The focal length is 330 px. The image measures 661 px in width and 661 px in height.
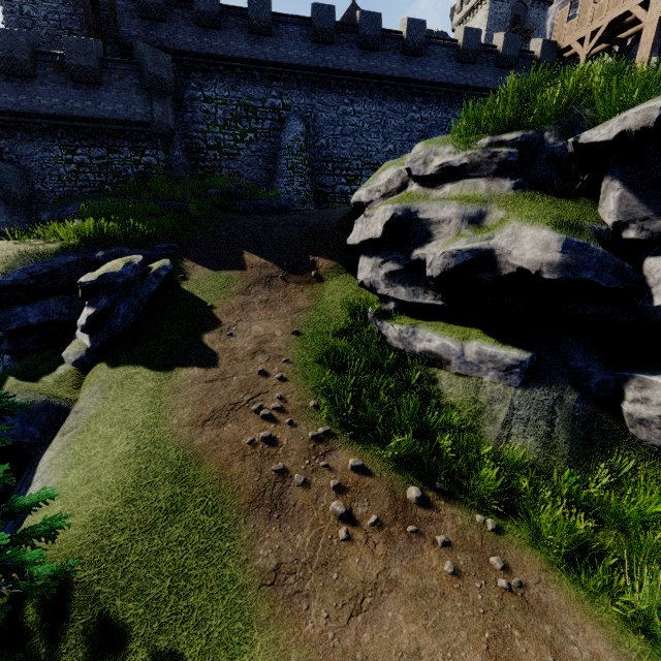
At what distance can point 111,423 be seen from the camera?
7.50 metres

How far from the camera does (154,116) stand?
18.1 m

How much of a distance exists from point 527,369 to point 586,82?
645 cm

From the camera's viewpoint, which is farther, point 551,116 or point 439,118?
point 439,118

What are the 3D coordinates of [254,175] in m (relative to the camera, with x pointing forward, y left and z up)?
(22.94, 5.27, 10.79)

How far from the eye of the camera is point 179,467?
637cm

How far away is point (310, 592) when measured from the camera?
16.2 ft

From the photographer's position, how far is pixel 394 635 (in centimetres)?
448

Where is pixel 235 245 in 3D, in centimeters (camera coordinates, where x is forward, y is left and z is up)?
(1476, 422, 380)

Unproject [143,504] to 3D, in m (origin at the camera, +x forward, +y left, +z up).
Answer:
(5.73, 3.25, -3.02)

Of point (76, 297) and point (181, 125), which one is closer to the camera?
point (76, 297)

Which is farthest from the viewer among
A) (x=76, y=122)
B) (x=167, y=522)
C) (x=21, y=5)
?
(x=21, y=5)

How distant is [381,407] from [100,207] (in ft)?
47.5

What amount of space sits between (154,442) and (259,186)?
2064cm

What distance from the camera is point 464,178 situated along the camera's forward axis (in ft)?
26.9

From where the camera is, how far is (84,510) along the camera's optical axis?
221 inches

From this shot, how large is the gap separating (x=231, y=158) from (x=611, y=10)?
80.7 feet

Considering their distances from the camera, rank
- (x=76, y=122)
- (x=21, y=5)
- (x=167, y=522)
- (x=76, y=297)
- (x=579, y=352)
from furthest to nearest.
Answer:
(x=21, y=5), (x=76, y=122), (x=76, y=297), (x=579, y=352), (x=167, y=522)

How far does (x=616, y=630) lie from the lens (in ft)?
15.3

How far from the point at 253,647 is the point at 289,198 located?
22.2m

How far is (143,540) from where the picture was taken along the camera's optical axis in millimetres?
5270

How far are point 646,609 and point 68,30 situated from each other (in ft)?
112

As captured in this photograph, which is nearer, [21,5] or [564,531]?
[564,531]
